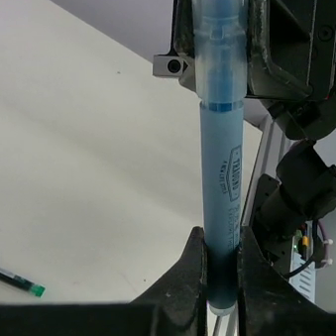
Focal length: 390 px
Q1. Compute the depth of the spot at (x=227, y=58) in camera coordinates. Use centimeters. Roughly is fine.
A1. 9

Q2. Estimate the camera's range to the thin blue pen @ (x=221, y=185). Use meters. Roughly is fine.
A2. 0.10

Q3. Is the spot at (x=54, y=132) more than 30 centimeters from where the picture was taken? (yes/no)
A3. Yes.

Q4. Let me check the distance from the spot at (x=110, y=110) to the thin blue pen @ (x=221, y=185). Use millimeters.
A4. 513

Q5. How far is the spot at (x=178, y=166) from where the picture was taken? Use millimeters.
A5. 576

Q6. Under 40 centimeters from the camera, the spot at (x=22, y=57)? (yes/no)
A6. No.

